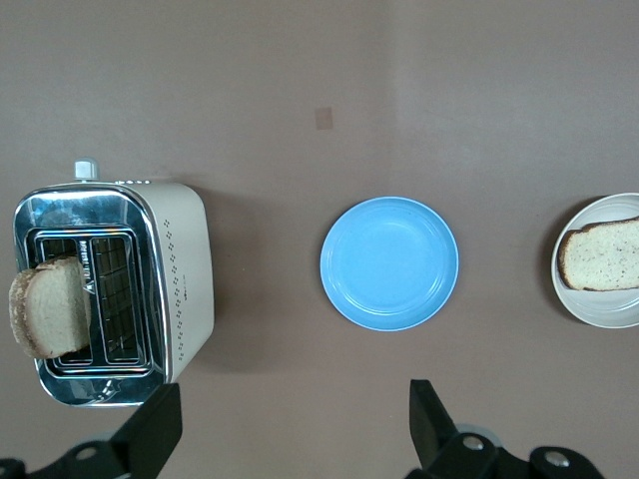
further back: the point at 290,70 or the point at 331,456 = The point at 331,456
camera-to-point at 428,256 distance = 0.566 meters
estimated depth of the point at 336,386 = 0.612 meters
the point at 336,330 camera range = 0.596 meters
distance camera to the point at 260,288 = 0.588 meters
